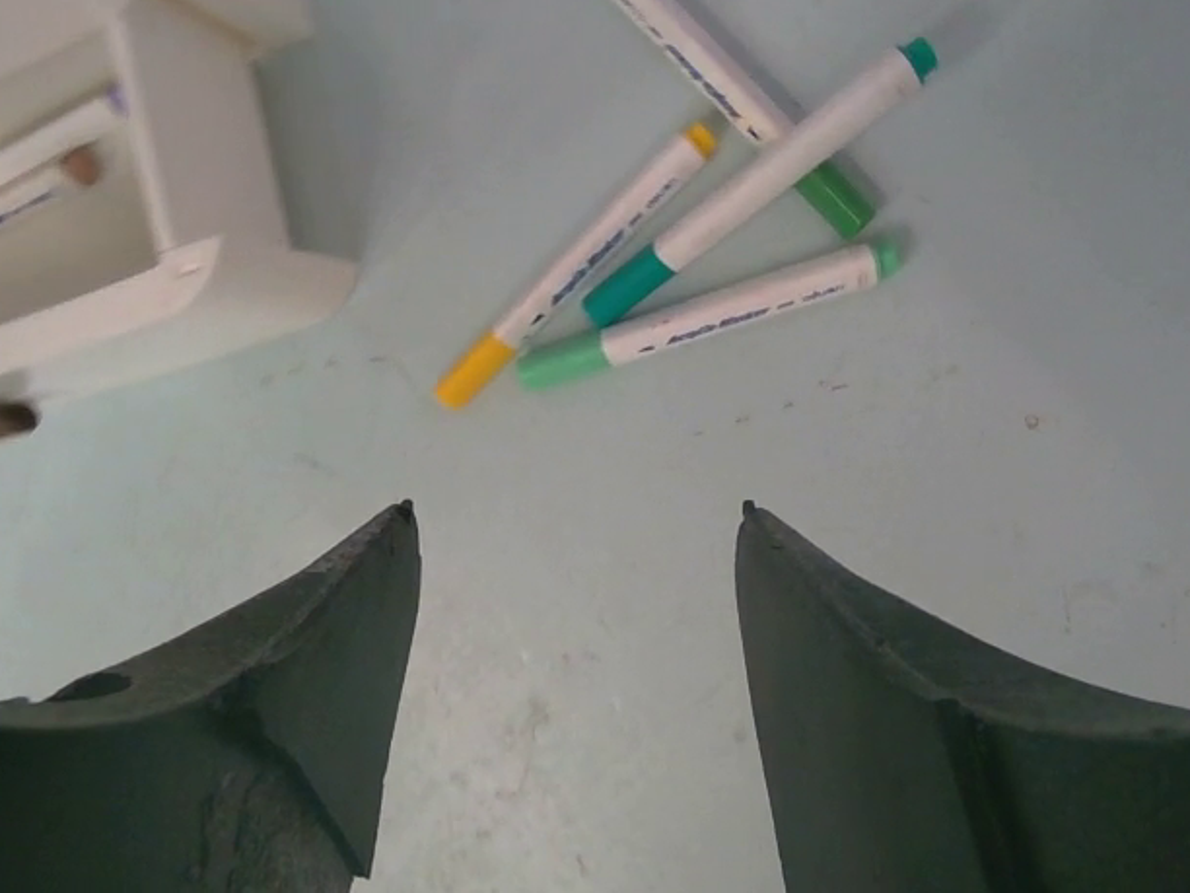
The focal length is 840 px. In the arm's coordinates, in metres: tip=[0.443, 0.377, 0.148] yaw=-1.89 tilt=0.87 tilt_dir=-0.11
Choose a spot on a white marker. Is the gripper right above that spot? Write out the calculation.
White marker: at (854, 269)
Going straight down, the gripper lands at: (676, 460)
Error right in the picture ≈ 0.055 m
Error up in the picture ≈ 0.058 m
Picture right, in the arm's axes = (cos(yaw), sin(yaw)) = (cos(-1.89), sin(-1.89)) = (-0.314, -0.949)
Picture up, in the arm's axes = (-sin(yaw), cos(yaw)) = (0.949, -0.314)
Move = error right × picture right + error up × picture up = 0.055 × (-0.314, -0.949) + 0.058 × (0.949, -0.314) = (0.038, -0.070) m
Goal = tip + move = (0.443, 0.377) + (0.038, -0.070) = (0.481, 0.307) m
Length of the move = √(0.038² + (-0.070)²) = 0.080 m
Lined up (within 0.02 m)? 0.080 ≥ 0.02, so no
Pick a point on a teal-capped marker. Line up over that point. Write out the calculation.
Teal-capped marker: at (901, 71)
Going straight down, the gripper lands at: (676, 460)
Error right in the picture ≈ 0.065 m
Error up in the picture ≈ 0.108 m
Picture right, in the arm's axes = (cos(yaw), sin(yaw)) = (cos(-1.89), sin(-1.89)) = (-0.314, -0.949)
Picture up, in the arm's axes = (-sin(yaw), cos(yaw)) = (0.949, -0.314)
Move = error right × picture right + error up × picture up = 0.065 × (-0.314, -0.949) + 0.108 × (0.949, -0.314) = (0.082, -0.096) m
Goal = tip + move = (0.443, 0.377) + (0.082, -0.096) = (0.525, 0.281) m
Length of the move = √(0.082² + (-0.096)²) = 0.126 m
Lined up to begin with (within 0.02 m)? 0.126 ≥ 0.02, so no
